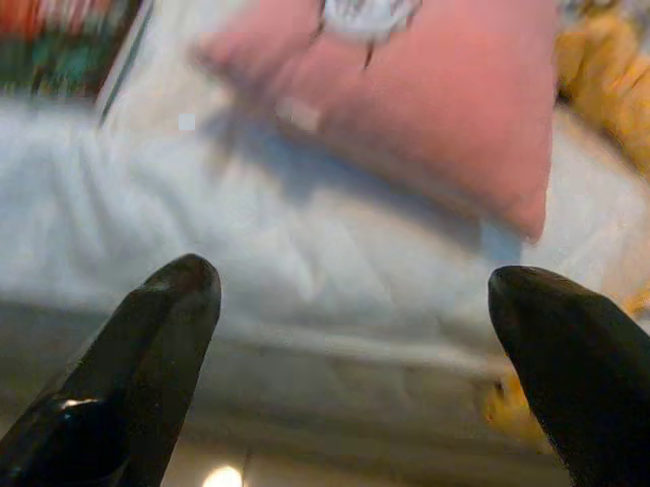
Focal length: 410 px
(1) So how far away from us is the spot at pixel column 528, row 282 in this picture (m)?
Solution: 0.088
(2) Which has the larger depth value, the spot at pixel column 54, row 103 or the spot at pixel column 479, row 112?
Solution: spot at pixel column 54, row 103
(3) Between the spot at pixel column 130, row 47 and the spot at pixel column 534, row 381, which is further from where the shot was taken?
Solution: spot at pixel column 130, row 47
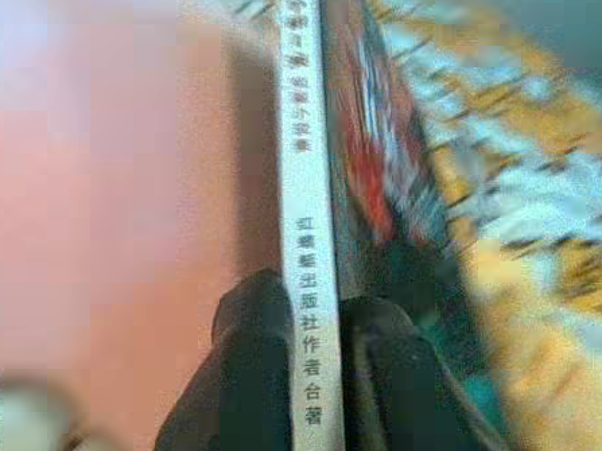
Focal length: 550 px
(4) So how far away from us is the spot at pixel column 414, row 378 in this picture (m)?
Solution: 0.069
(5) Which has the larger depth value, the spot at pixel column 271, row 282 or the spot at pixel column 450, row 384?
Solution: spot at pixel column 271, row 282
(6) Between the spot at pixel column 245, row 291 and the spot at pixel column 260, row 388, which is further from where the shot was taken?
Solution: spot at pixel column 245, row 291
